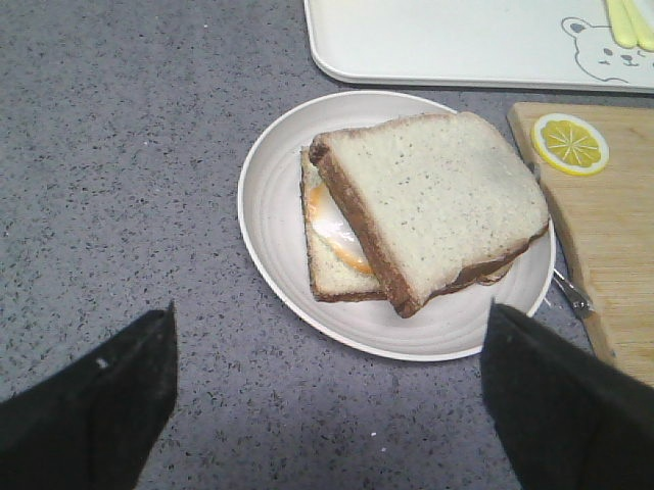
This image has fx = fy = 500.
Which has the larger distance to the camera, pixel column 601, row 97 or the white plate at pixel column 276, row 204? Answer in a sentence.
Of pixel column 601, row 97 and the white plate at pixel column 276, row 204, the one sitting further away is pixel column 601, row 97.

How far away does pixel column 79, row 228 sit from the point where this was shot? Answer in a sentence.
From the viewpoint of this photo, pixel column 79, row 228 is 29.7 centimetres away.

How far from the white plate at pixel column 276, row 204 is pixel column 79, row 228? Answer in a sentence.
Pixel column 79, row 228 and the white plate at pixel column 276, row 204 sit about 11.7 centimetres from each other.

